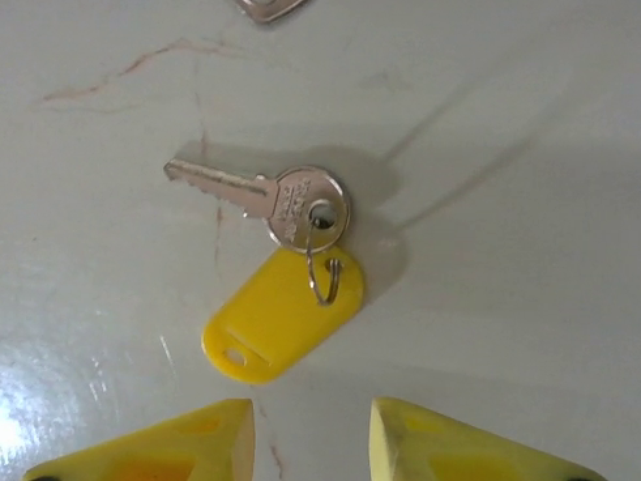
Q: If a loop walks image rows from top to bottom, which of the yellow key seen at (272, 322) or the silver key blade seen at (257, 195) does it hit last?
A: The yellow key
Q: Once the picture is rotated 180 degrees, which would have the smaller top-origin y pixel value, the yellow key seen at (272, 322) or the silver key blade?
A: The yellow key
